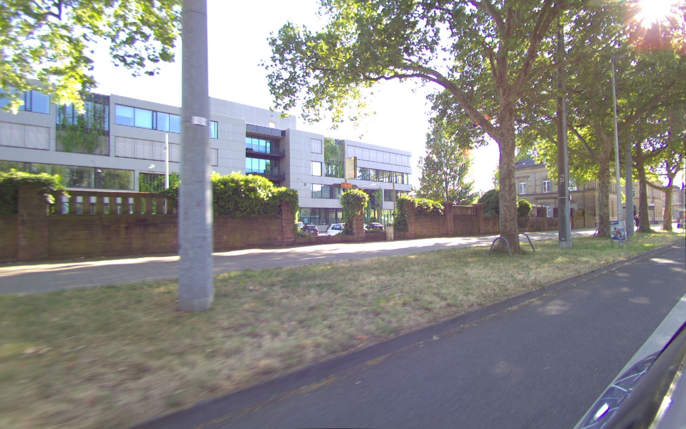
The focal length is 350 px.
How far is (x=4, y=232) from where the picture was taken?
10.7 m

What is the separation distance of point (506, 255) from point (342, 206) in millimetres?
9897

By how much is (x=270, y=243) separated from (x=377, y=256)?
19.7 ft

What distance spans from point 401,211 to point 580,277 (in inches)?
604

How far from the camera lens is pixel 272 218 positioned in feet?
54.7

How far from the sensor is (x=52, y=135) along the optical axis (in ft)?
126

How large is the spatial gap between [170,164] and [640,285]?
48195 millimetres

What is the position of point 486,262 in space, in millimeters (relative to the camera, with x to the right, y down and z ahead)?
(4309, 1473, 10346)

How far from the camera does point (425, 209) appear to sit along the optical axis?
23891mm

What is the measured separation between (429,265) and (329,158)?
179 ft

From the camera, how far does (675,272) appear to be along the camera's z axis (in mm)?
9189

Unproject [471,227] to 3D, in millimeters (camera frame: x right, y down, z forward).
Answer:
(10625, 1306, 28254)

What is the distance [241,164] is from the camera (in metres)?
52.3

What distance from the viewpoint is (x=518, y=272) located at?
8.54m

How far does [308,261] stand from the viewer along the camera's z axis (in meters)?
11.5

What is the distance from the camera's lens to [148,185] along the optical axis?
44.9 m

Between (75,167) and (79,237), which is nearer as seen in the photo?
(79,237)

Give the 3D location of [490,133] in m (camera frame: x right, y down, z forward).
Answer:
(5.50, -2.70, 12.86)

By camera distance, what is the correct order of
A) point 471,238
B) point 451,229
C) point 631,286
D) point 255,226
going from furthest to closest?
point 451,229
point 471,238
point 255,226
point 631,286

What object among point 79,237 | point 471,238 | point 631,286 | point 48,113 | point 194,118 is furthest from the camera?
point 48,113

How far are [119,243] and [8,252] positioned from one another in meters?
2.89

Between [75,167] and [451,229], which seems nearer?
[451,229]
